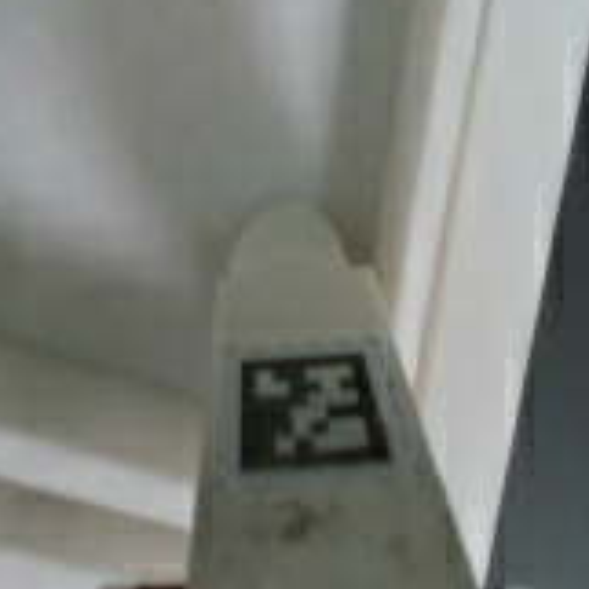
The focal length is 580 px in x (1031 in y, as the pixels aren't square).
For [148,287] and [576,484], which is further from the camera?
[576,484]

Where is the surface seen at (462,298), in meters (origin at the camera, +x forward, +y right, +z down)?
(0.124, 0.036, 0.000)

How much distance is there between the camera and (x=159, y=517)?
128 millimetres

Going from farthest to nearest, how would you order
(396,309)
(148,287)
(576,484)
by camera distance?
(576,484), (148,287), (396,309)

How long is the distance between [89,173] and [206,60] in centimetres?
3.3

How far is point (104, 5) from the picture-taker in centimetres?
13.3

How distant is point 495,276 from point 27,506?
109 mm

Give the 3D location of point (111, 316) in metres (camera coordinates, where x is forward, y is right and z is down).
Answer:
(0.146, -0.047, 0.003)

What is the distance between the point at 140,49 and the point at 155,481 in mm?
57

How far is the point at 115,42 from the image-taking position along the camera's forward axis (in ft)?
0.443

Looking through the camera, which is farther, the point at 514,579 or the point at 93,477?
the point at 514,579

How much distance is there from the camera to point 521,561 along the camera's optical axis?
17.0 centimetres

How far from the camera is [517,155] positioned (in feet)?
0.391

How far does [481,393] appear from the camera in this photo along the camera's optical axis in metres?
0.128

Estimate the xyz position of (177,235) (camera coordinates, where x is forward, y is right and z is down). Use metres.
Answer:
(0.144, -0.029, -0.008)

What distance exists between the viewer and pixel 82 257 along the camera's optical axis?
14.3cm

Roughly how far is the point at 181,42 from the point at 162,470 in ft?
0.184

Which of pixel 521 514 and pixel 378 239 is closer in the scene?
pixel 378 239

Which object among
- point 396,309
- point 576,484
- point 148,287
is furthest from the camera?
point 576,484

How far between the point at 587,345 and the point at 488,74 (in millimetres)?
68

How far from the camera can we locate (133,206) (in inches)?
5.58

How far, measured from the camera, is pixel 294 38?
0.451 feet

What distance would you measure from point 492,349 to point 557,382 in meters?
0.045
